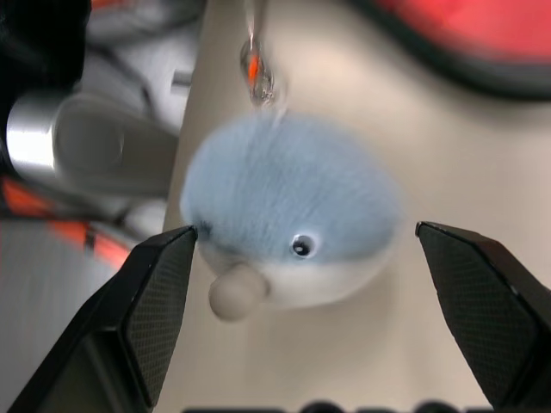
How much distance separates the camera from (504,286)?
6.8 cm

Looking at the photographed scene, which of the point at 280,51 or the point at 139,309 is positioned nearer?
the point at 139,309

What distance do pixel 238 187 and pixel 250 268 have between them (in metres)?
0.026

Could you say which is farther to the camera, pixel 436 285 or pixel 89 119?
pixel 89 119

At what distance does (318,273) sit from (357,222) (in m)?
0.018

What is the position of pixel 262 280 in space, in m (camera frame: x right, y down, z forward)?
(-0.003, 0.021, 0.098)

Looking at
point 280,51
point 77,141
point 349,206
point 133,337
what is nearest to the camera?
point 133,337

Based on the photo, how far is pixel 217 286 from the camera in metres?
0.095

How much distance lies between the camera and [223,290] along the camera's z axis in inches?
3.70

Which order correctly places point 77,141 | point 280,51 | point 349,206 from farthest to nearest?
point 77,141, point 280,51, point 349,206

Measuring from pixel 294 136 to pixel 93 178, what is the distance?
0.248 metres

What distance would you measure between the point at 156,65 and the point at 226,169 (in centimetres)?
95.0

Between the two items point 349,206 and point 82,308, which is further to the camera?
point 349,206

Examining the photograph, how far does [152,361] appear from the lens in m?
0.071

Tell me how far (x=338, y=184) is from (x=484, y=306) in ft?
0.149

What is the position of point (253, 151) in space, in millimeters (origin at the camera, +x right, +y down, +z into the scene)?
(-6, -17, 107)

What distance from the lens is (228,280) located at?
3.73 inches

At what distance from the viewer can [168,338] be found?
0.081 m

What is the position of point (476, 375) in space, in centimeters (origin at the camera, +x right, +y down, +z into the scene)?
(4.8, 3.9, 7.8)

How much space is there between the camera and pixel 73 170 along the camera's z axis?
270 mm

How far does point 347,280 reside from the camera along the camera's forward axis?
0.328 ft

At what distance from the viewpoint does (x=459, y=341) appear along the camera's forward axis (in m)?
0.086

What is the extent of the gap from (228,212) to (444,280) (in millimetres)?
65
